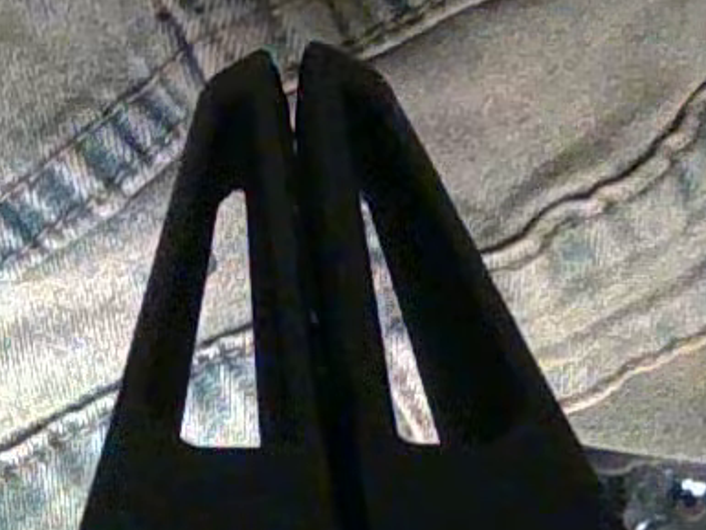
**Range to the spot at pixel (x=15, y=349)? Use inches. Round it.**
about 6 in

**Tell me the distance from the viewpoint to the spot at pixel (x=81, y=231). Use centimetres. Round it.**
about 16 cm

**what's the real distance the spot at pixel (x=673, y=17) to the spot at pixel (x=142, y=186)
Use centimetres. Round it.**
about 8 cm

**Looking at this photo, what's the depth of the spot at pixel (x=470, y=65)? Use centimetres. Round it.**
about 16 cm

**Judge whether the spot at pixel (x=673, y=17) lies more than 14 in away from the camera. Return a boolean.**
false

